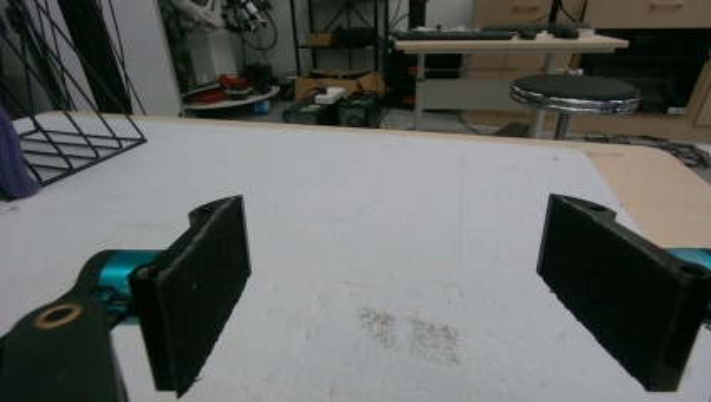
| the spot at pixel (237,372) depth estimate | 17cm |
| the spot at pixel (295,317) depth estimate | 20cm |
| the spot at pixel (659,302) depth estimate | 7cm |
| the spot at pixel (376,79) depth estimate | 280cm |
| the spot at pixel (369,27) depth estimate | 289cm |
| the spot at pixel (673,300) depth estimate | 6cm |
